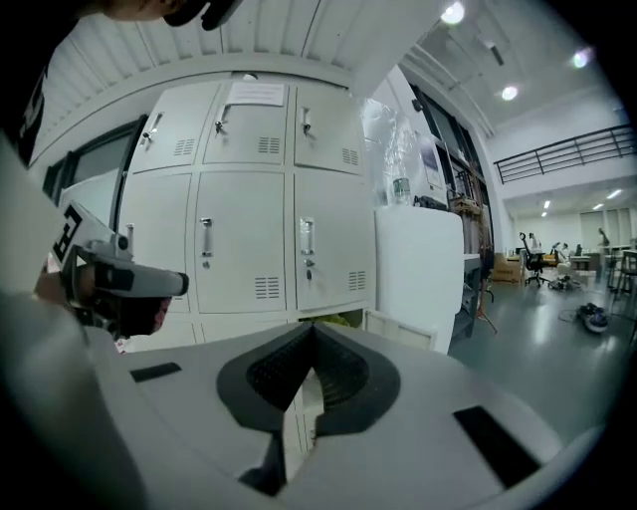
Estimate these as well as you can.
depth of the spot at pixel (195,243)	13.9 in
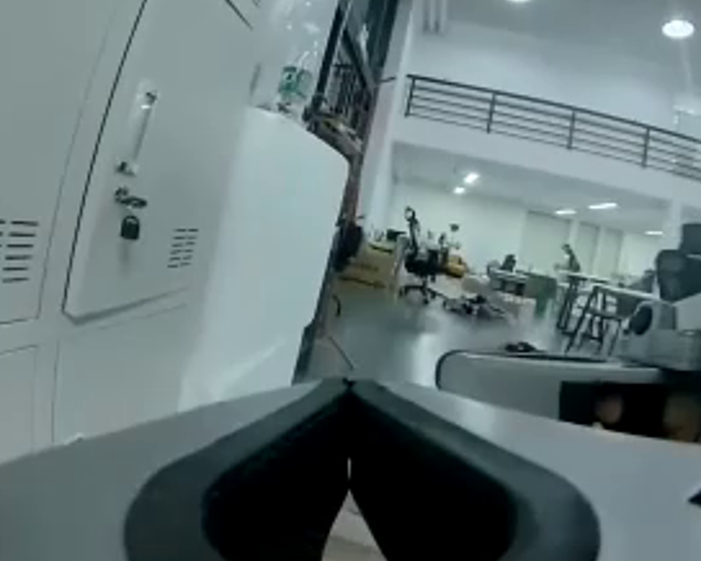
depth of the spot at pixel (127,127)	14.9 in
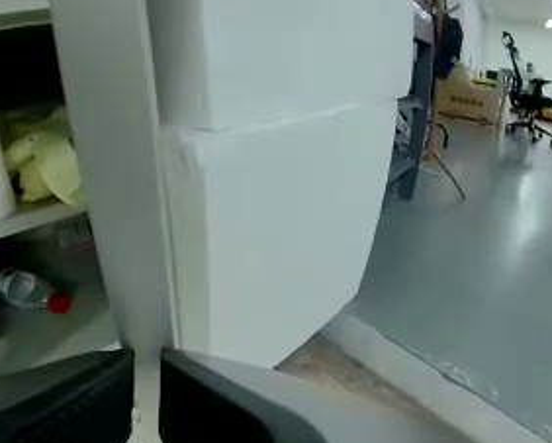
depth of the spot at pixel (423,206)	54.2 in
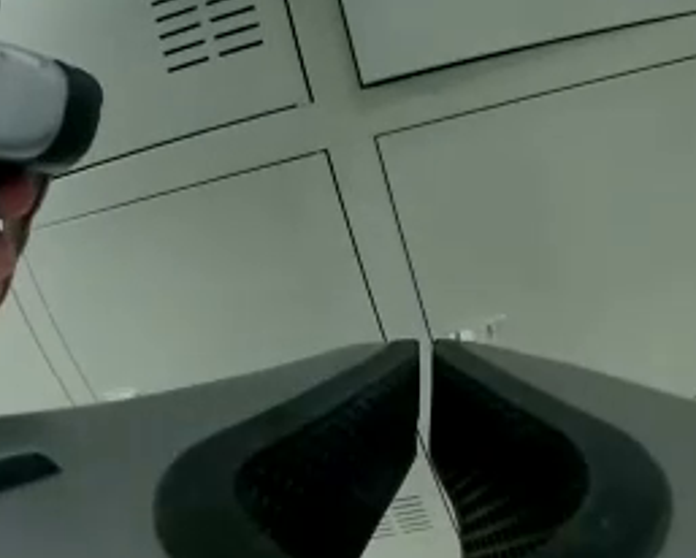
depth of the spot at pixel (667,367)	12.1 in
